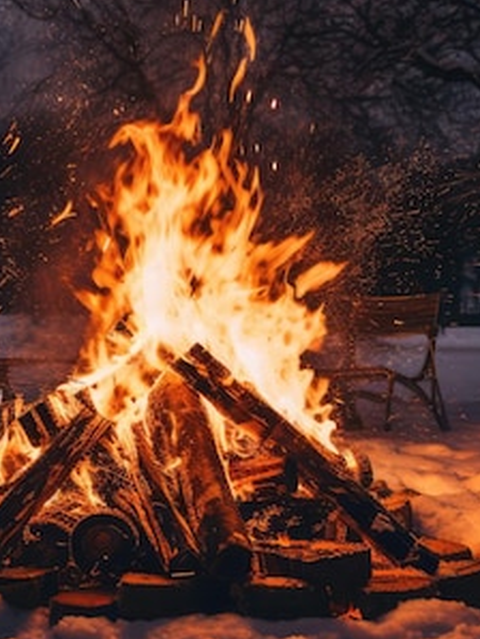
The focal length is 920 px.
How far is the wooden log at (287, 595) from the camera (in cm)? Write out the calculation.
Edges: (235, 599), (327, 600)
Real size ≈ 32.9 cm
Size in pixels = √((327 - 235)² + (600 - 599)²) = 92 px
Distance = focal length × real size / size in pixels = 920 × 32.9 / 92 = 329.0 cm
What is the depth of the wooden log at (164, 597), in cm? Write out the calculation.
Edges: (116, 597), (201, 597)
Real size ≈ 31.0 cm
Size in pixels = 201 - 116 = 85 px
Distance = focal length × real size / size in pixels = 920 × 31.0 / 85 = 335.5 cm
